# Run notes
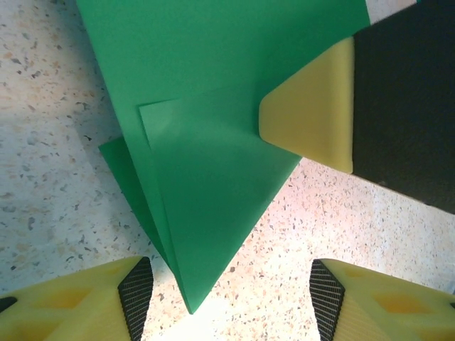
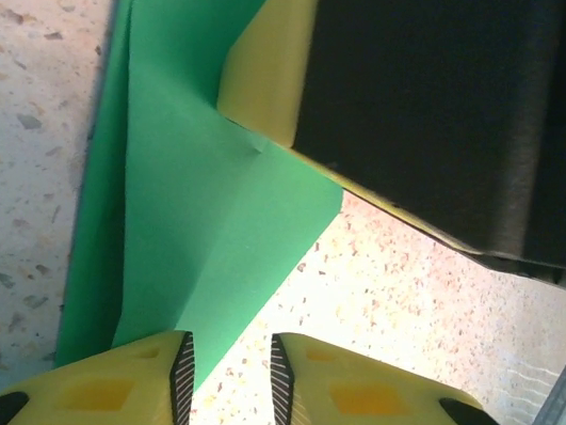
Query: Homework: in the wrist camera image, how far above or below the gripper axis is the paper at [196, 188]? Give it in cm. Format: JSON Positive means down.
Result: {"down_cm": -2.8}
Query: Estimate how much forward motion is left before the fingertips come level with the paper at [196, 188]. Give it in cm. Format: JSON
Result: {"result_cm": 2.7}
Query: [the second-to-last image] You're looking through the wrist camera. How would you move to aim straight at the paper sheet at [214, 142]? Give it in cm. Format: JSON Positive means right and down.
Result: {"right_cm": -0.7, "down_cm": -3.3}
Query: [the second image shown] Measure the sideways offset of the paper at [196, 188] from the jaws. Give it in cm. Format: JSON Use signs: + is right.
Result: {"right_cm": -0.9}
